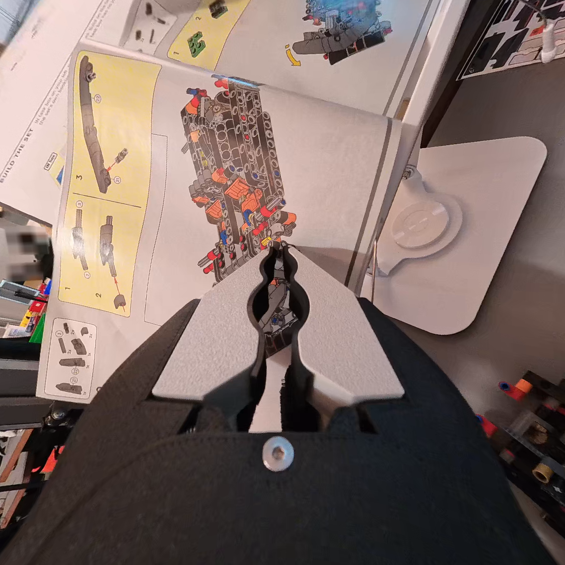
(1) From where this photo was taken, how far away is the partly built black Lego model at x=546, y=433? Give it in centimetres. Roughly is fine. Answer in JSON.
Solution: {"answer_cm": 18}
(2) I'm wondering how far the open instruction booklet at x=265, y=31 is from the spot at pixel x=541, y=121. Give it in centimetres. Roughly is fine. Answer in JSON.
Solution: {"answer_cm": 30}
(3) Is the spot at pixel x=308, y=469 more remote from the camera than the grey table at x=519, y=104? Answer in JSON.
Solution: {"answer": false}
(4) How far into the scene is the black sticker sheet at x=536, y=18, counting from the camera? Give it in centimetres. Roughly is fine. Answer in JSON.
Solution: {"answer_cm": 30}
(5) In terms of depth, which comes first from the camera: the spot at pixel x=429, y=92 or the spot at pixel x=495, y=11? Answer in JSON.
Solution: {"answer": "spot at pixel x=429, y=92"}
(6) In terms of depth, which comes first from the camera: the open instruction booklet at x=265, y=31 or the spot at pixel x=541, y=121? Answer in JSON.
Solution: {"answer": "open instruction booklet at x=265, y=31"}
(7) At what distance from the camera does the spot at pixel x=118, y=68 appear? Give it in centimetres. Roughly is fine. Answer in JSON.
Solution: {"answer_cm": 14}
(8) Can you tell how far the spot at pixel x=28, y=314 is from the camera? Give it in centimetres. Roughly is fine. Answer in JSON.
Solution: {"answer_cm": 327}
